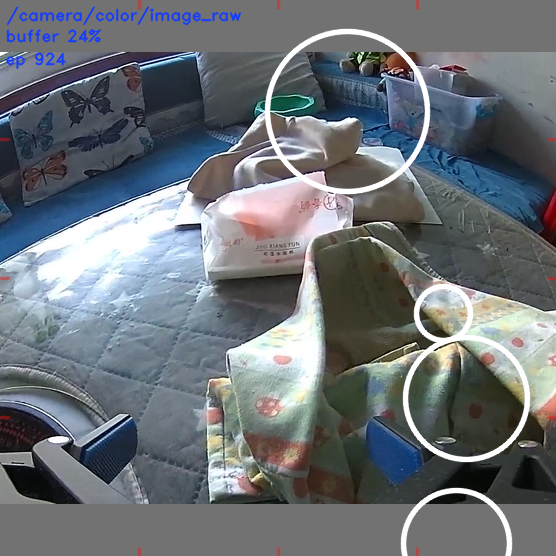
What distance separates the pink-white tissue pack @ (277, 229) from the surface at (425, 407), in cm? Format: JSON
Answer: {"value_cm": 18.5}
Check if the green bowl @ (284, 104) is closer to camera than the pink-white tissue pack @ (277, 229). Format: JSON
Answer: {"value": false}
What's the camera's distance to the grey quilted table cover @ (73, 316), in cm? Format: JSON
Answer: {"value_cm": 30.7}
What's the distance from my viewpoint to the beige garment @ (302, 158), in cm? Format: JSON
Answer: {"value_cm": 41.5}
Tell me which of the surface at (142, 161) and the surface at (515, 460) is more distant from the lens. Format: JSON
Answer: {"value": "surface at (142, 161)"}
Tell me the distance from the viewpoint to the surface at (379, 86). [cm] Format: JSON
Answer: {"value_cm": 151.3}
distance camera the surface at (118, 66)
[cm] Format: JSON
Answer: {"value_cm": 168.3}
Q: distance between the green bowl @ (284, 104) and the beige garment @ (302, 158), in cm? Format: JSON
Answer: {"value_cm": 134.0}
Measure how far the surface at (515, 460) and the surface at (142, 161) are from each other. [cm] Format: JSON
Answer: {"value_cm": 161.8}
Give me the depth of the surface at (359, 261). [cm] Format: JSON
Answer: {"value_cm": 27.6}
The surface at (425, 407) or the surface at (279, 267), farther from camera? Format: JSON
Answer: {"value": "surface at (279, 267)"}
